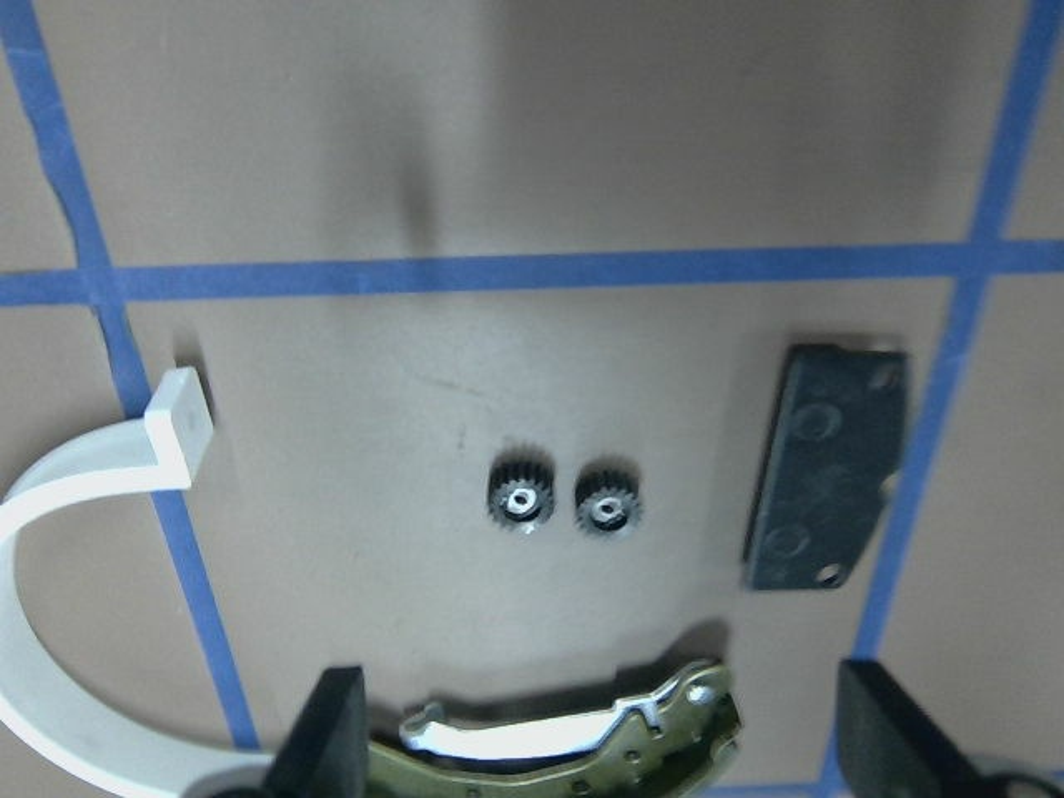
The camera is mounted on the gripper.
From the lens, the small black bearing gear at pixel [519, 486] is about 24.0cm away.
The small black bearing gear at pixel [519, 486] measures 2.1cm across.
